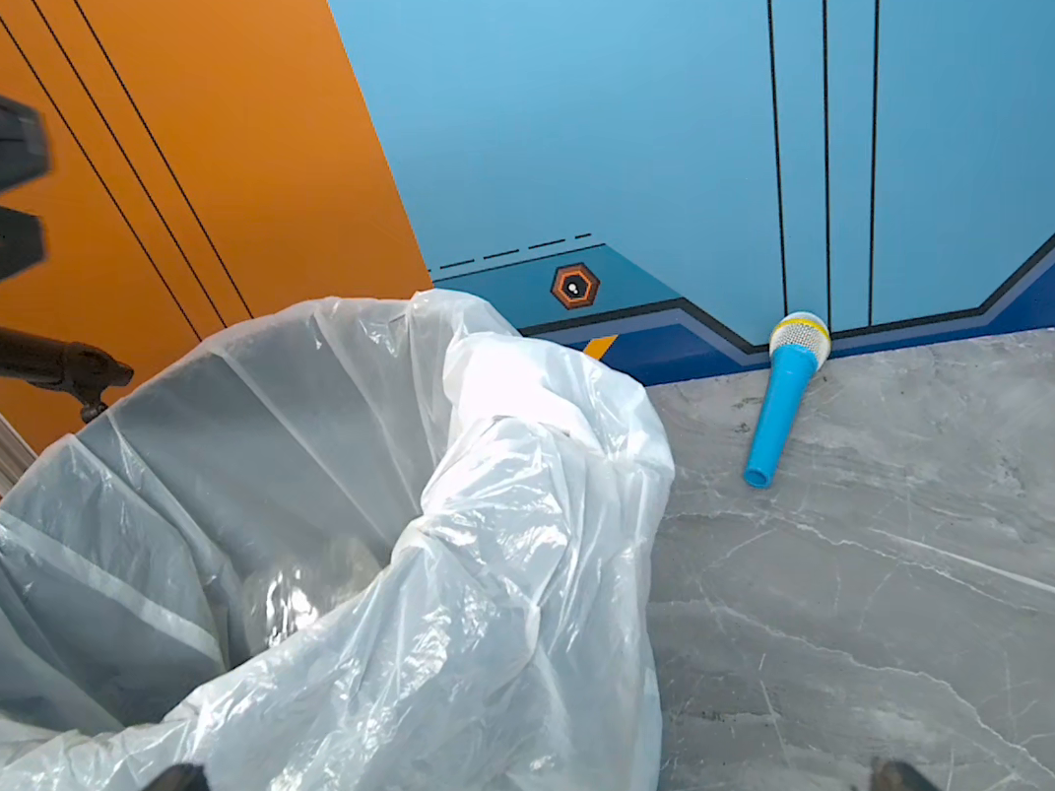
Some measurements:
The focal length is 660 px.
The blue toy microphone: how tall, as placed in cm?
4.5
